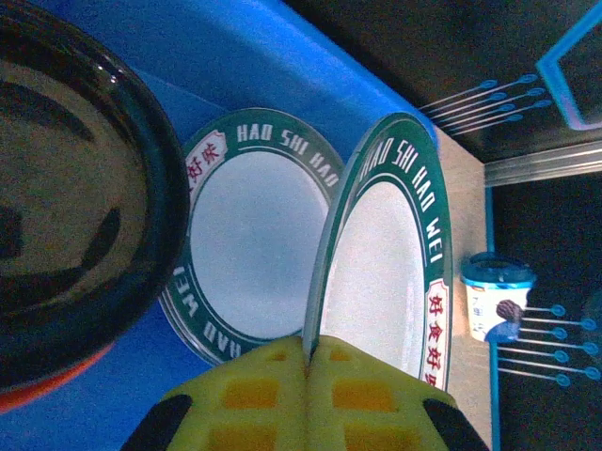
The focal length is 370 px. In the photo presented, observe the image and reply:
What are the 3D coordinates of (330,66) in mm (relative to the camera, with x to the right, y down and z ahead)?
(17, -92, 211)

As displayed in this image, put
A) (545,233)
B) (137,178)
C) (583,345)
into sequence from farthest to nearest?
1. (545,233)
2. (583,345)
3. (137,178)

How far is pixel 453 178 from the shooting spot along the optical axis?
564mm

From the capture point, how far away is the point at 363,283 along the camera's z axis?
0.510ft

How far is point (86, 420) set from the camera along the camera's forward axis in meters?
0.185

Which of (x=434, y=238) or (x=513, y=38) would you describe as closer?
(x=434, y=238)

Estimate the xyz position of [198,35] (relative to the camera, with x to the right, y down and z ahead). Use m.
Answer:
(-0.053, -0.098, 0.188)

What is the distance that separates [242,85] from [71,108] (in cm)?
10.4

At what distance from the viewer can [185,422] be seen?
0.056 m

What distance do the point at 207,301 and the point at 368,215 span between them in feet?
0.379

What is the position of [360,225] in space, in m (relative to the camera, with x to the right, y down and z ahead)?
(0.025, 0.000, 0.151)

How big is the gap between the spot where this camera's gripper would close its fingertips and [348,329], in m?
0.056

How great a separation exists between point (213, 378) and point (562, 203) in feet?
2.403

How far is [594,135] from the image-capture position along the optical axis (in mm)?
571

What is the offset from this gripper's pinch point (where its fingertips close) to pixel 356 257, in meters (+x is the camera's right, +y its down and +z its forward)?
(0.022, -0.021, 0.058)

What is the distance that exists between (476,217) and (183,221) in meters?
0.562

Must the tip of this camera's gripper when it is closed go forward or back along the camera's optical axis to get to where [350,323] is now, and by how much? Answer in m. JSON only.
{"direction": "forward", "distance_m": 0.054}

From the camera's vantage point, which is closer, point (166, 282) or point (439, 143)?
point (166, 282)

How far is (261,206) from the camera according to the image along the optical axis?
0.874 ft

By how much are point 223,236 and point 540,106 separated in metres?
0.488

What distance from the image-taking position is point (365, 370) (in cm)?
7.2

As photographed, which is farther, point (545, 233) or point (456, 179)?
point (545, 233)

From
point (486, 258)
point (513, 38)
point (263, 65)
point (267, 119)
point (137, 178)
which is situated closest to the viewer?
point (137, 178)

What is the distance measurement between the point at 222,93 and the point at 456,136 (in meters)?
0.472

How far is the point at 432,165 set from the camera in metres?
0.175

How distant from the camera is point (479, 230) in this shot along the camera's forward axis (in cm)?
62.2

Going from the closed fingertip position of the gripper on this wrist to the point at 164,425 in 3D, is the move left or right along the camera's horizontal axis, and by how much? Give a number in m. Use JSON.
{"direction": "left", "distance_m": 0.022}
